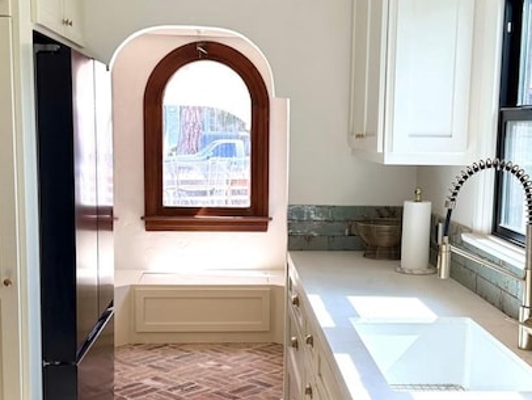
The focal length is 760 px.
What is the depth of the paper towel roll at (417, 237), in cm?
335.0
